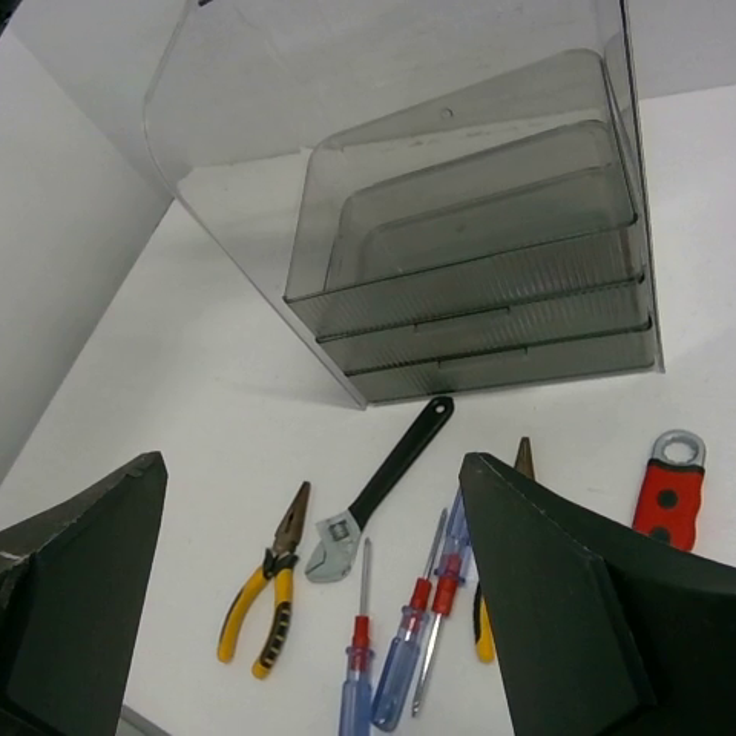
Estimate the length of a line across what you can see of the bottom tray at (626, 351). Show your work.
Physical span: about 23.6 cm
Edge pixels: (364, 395), (657, 344)
Span in pixels = sqrt((657 - 364)^2 + (395 - 344)^2) = 297 px
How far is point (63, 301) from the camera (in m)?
0.961
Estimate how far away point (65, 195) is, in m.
0.954
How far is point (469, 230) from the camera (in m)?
0.530
